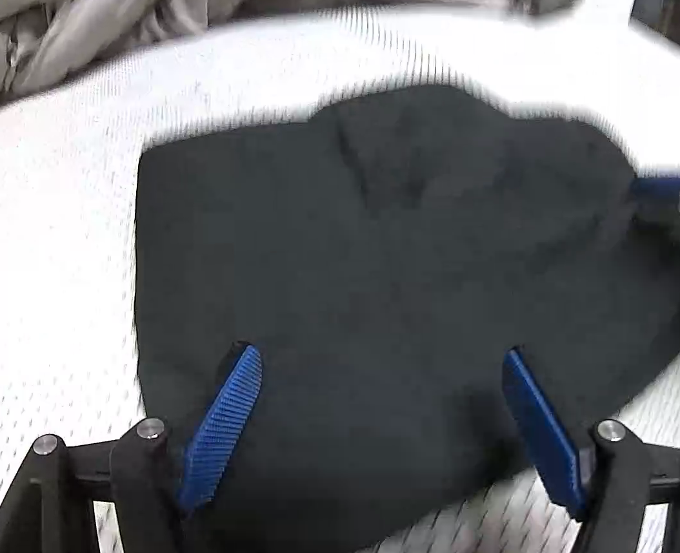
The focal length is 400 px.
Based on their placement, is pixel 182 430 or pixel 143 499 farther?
pixel 182 430

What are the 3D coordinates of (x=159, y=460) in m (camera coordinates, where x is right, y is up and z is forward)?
(-0.035, -0.035, 0.065)

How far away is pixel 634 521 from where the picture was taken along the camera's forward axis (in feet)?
0.14

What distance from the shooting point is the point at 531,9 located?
1.825ft

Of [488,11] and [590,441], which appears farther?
[488,11]

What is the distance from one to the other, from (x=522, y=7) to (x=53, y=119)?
775mm

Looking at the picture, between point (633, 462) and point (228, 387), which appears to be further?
point (228, 387)

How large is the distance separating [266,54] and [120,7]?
0.24m

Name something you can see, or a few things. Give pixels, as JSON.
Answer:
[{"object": "white honeycomb mattress", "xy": [4, 290]}, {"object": "black pants", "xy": [391, 277]}]

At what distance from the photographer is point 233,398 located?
3.92 inches

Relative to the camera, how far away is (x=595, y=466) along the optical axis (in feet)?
0.19

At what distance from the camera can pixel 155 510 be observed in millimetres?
52

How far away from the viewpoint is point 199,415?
8.1 cm

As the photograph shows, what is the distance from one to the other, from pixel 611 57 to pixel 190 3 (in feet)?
2.29

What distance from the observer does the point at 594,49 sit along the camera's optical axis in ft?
1.70

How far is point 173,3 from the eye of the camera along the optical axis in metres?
0.43

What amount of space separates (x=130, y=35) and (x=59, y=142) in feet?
0.80

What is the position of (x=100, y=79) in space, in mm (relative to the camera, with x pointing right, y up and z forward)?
(-299, 233, 379)
